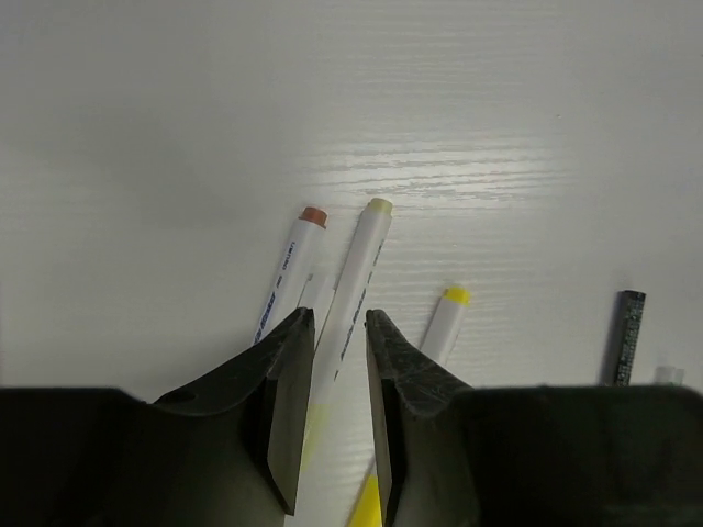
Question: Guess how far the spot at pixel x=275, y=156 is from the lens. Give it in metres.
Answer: 0.189 meters.

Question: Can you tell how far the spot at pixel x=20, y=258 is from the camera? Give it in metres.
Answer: 0.175 meters.

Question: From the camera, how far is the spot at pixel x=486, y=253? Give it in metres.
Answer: 0.203 meters.

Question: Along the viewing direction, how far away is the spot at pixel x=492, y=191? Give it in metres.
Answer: 0.204 meters.

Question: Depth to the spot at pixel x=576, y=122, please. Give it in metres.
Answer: 0.210 meters.

